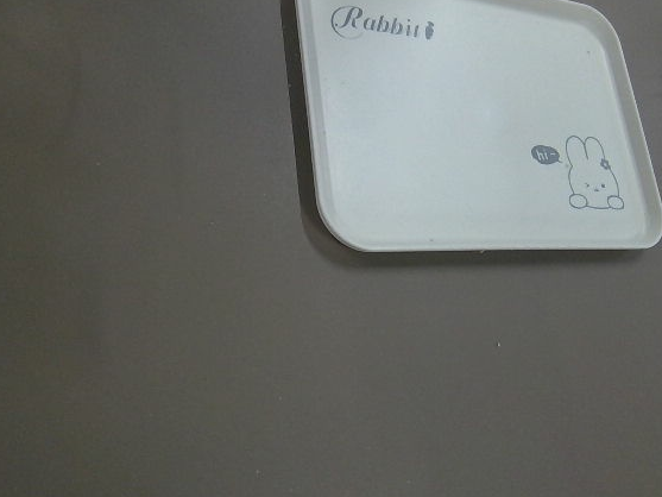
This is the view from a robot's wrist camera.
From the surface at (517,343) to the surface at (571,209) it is 4.8 inches.
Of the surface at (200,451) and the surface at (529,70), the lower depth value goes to the surface at (200,451).
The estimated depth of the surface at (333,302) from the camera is 13.2 inches.
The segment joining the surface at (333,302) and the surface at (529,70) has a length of 10.6 inches.
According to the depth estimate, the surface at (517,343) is 15.1 inches from the camera.
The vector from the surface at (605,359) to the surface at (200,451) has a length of 11.7 inches.
